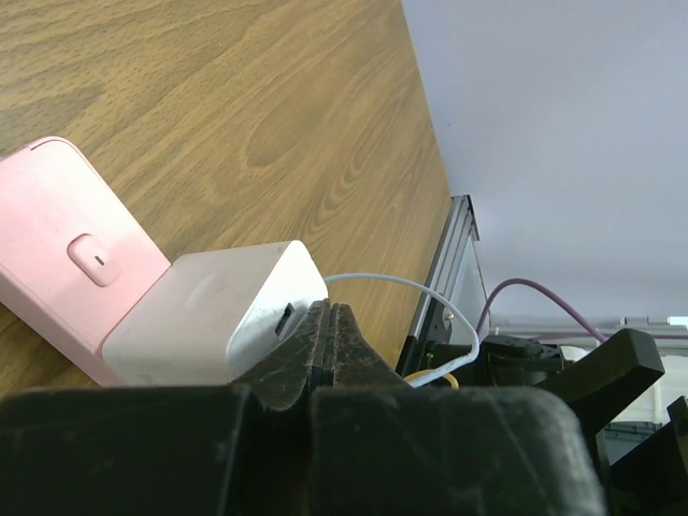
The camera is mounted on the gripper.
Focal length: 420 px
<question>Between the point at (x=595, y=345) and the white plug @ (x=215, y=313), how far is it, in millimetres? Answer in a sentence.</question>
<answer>That's roughly 761 millimeters.</answer>
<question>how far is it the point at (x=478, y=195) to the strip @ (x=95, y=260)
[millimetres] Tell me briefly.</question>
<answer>Close to 616 millimeters.</answer>
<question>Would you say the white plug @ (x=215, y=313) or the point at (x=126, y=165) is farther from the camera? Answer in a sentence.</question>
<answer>My answer is the point at (x=126, y=165).</answer>
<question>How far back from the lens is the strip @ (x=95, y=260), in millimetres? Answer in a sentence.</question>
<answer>It's roughly 137 millimeters from the lens.</answer>
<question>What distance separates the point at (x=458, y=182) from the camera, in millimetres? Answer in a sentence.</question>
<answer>I'd say 662 millimeters.</answer>
